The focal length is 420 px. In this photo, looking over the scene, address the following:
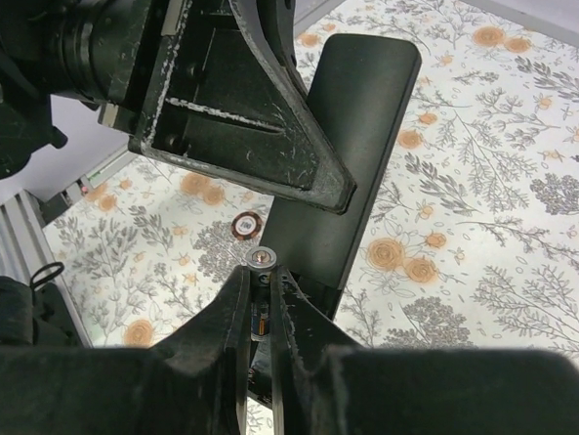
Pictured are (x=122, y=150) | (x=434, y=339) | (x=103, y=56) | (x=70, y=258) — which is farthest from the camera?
(x=122, y=150)

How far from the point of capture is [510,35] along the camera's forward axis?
1.935 ft

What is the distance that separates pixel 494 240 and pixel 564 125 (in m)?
0.172

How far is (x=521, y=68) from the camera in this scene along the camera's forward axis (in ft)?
1.828

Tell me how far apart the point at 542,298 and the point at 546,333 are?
0.034 meters

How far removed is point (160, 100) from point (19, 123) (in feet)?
0.375

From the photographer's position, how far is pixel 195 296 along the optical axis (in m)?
0.499

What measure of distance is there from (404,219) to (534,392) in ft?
1.537

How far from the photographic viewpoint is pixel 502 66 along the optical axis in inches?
22.26

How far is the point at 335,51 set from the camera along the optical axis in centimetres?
16.6

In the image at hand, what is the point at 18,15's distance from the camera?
0.188 meters

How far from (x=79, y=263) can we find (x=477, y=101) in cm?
56.8

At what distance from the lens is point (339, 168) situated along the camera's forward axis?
153 millimetres

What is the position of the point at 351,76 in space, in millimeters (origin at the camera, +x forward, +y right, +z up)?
(160, 23, 52)

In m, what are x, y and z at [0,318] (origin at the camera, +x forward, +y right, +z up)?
(0.390, -0.282, -0.098)

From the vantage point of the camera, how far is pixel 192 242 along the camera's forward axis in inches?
21.20

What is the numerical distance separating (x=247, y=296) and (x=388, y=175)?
0.432 meters

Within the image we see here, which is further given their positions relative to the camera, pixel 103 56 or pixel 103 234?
pixel 103 234

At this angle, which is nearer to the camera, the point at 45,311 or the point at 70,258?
the point at 45,311

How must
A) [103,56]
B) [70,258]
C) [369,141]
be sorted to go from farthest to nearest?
1. [70,258]
2. [103,56]
3. [369,141]

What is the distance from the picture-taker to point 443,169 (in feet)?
1.668

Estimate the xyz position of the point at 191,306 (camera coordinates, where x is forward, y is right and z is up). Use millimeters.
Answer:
(493, -116, -105)
